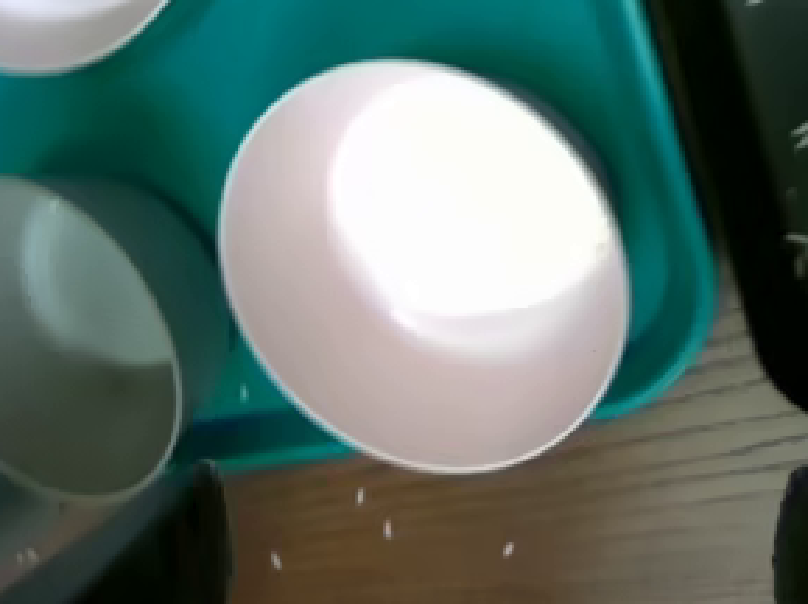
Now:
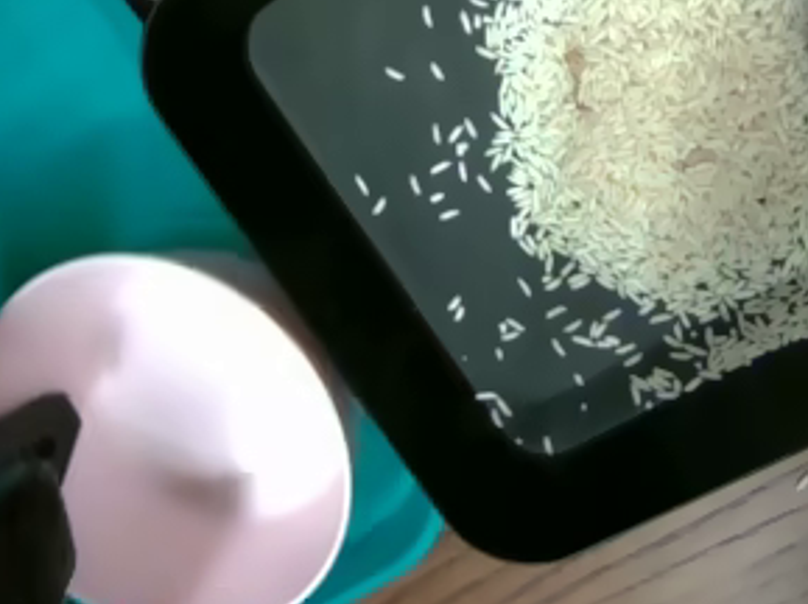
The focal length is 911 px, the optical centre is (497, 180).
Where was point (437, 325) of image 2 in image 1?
[774, 147]
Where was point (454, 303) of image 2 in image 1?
[804, 128]
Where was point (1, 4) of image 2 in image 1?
out of view
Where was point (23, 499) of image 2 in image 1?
on the gripper
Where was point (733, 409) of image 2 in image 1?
out of view
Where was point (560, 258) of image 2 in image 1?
out of view
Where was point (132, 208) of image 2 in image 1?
out of view
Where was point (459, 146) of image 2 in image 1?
out of view
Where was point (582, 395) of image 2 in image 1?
out of view
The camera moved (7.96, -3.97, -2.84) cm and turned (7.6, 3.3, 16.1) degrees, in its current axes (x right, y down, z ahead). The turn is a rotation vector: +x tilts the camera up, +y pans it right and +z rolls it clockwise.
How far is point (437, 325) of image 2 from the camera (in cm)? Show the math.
In image 1: (774, 147)
Lens distortion: small
With the camera's turn undone = (774, 147) rotated by (-7.6, -3.3, -16.1) degrees = (715, 199)
Shift in x = 715 - 437 = 278 px
Pixels from centre = 715 - 497 = 218 px
Depth = (focal length · move right - pixels from centre · move ahead) / shift = (911 · 7.96 - 218 · (-2.84)) / 278 = (7251.56 - (-619.12)) / 278 = 7870.68 / 278 = 28.3 cm
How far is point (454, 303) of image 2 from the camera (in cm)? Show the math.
In image 1: (804, 128)
Lens distortion: small
With the camera's turn undone = (804, 128) rotated by (-7.6, -3.3, -16.1) degrees = (737, 173)
Shift in x = 737 - 454 = 283 px
Pixels from centre = 737 - 497 = 240 px
Depth = (focal length · move right - pixels from centre · move ahead) / shift = (911 · 7.96 - 240 · (-2.84)) / 283 = (7251.56 - (-681.6)) / 283 = 7933.16 / 283 = 28.0 cm
